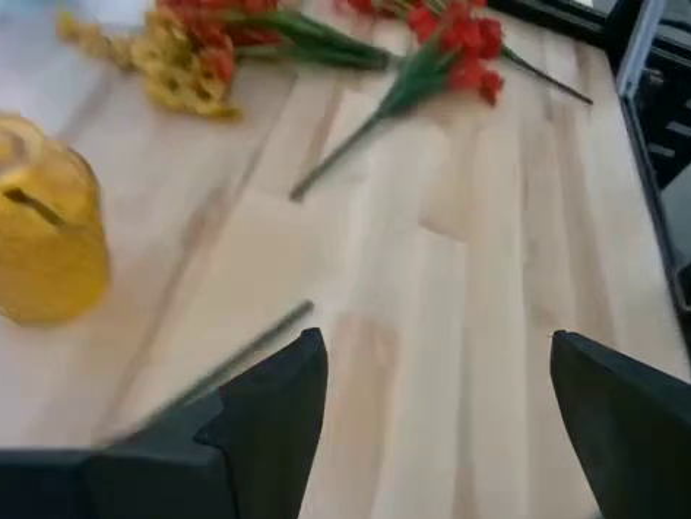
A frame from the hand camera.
| the yellow vase at (16, 236) left or right of hand | left |
| approach-axis distance from the jaw tips to the yellow vase at (16, 236) (meters) | 0.09 |
